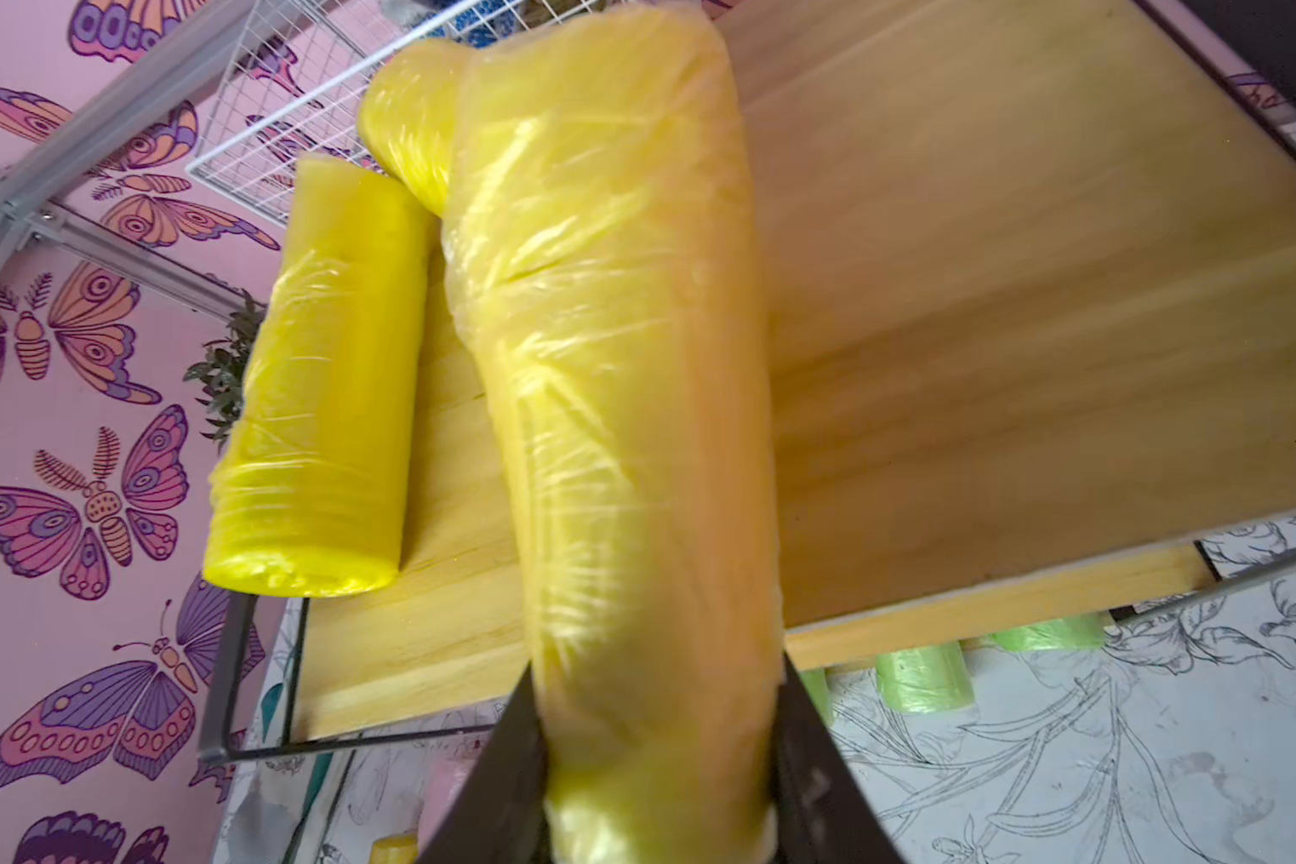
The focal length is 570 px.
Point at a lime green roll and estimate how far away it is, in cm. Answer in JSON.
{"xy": [923, 680], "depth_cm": 35.1}
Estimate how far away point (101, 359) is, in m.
0.672
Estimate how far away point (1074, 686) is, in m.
0.356
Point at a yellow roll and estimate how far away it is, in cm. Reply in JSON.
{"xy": [316, 460], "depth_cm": 16.5}
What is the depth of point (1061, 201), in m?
0.131
